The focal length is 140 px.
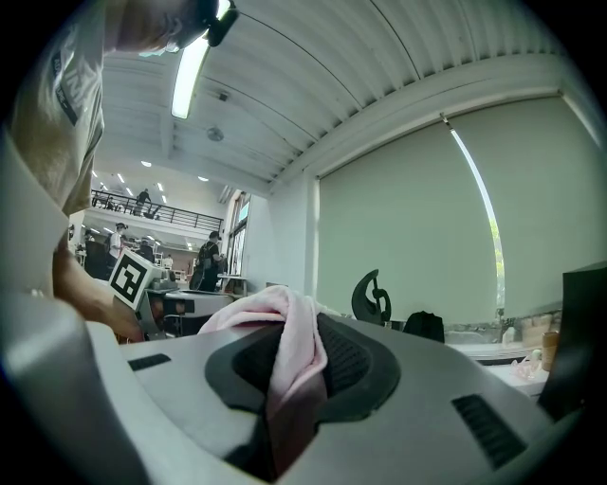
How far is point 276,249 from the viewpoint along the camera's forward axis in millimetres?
2291

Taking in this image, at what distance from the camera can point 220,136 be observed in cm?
125.6

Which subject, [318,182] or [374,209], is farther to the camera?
[318,182]

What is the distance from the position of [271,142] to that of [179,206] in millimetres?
6910

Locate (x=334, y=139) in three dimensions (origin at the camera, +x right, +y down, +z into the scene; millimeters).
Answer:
(371, -1326, 1590)

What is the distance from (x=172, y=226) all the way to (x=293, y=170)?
7260 mm

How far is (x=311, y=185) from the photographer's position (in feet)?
6.645

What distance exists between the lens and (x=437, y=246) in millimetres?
892

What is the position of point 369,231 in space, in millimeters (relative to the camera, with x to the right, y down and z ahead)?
(651, -112, 1383)

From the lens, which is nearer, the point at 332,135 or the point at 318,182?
the point at 332,135

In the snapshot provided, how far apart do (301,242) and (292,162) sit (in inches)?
55.53

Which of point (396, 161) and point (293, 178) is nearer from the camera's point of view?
point (396, 161)

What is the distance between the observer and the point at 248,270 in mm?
3170

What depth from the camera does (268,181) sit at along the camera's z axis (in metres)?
2.852

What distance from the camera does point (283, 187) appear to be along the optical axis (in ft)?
8.339

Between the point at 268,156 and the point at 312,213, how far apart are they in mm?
1273

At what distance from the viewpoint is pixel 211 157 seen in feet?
6.772

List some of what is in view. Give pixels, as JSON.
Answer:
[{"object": "pink cloth", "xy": [294, 365]}, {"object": "long ceiling lamp", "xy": [189, 71]}]
